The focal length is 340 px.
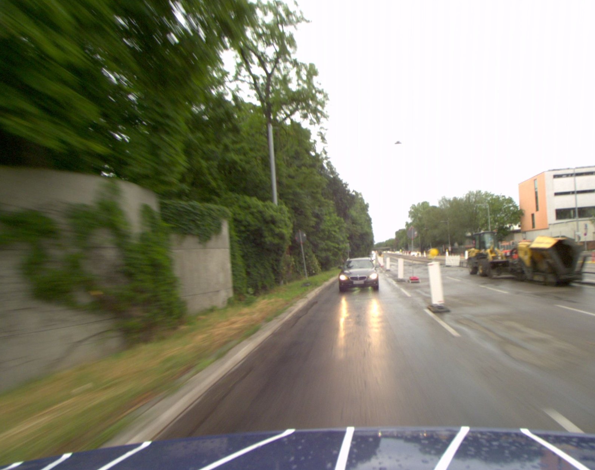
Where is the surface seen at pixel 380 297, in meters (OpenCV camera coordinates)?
(3.12, 2.30, 12.04)

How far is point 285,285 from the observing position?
21230mm

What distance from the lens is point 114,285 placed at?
7909 millimetres

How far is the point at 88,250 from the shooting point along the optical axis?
7555 millimetres

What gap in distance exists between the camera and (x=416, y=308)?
9.23 m

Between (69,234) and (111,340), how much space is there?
2264 mm

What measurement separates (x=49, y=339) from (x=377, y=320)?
6.54 metres

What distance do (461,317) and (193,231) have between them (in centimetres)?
859

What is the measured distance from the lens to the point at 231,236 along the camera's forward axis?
590 inches

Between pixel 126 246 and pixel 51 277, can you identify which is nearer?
pixel 51 277

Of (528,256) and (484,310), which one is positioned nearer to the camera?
(484,310)

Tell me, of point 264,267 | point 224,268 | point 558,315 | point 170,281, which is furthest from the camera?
point 264,267

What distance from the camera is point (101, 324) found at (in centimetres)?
760

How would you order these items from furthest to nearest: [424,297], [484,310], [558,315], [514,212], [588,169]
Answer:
[514,212], [588,169], [424,297], [484,310], [558,315]

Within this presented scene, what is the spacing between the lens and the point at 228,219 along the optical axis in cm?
1362

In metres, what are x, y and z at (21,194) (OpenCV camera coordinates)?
(-4.81, -0.67, 7.01)

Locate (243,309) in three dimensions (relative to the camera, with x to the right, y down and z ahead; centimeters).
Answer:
(-164, 245, 1125)

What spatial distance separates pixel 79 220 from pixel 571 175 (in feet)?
228

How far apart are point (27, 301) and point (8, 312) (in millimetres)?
353

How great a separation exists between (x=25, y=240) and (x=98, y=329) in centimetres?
209

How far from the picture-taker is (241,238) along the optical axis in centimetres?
1629

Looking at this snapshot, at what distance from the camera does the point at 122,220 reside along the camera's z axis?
320 inches
